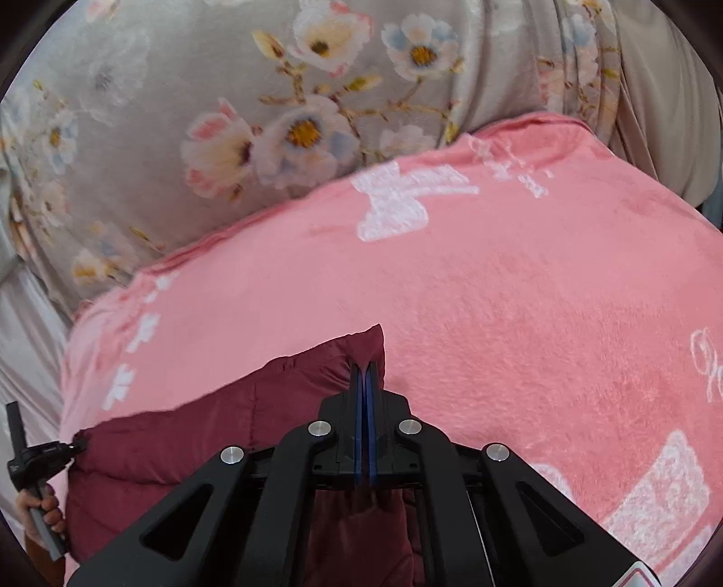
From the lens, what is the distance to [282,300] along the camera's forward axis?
37.8 centimetres

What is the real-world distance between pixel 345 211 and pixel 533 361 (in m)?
0.403

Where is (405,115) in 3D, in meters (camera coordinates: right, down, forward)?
(0.090, -0.405, 0.501)

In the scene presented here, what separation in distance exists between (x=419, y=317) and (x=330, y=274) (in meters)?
0.153

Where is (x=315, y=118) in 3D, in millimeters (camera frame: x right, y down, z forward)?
(-94, -367, 463)

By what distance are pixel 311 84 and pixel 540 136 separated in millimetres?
497

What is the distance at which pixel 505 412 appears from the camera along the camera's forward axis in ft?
0.586

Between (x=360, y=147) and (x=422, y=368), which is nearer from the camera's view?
(x=422, y=368)

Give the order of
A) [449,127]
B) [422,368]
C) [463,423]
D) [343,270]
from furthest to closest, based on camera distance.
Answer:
1. [449,127]
2. [343,270]
3. [422,368]
4. [463,423]

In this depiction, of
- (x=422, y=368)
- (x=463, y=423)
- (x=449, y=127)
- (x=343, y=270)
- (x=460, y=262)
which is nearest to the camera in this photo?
(x=463, y=423)

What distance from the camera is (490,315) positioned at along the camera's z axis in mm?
246

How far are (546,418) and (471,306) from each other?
0.133 meters

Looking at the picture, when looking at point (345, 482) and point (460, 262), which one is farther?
point (460, 262)

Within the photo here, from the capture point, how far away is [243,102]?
38.4 centimetres

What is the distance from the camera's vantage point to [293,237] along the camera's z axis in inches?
18.94

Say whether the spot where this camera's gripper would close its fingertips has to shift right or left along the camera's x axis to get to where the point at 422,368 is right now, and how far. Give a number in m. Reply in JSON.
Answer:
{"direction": "right", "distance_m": 0.050}

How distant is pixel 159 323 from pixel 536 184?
0.776m

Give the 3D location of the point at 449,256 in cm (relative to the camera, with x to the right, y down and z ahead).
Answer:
(10.4, -5.6, 32.3)

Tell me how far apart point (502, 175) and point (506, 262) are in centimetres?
25.6

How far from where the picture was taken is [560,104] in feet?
1.407

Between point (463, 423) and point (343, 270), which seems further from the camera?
point (343, 270)

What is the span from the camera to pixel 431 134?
53.7 centimetres

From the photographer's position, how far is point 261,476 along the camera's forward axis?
0.063m

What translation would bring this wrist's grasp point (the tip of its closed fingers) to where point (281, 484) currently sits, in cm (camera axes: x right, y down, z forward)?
(-2.1, 0.7, -7.4)

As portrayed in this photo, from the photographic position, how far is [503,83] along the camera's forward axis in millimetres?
420

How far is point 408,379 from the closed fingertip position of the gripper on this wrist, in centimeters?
11.4

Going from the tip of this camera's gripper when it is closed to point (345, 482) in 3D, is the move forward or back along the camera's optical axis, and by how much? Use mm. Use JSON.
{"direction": "back", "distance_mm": 63}
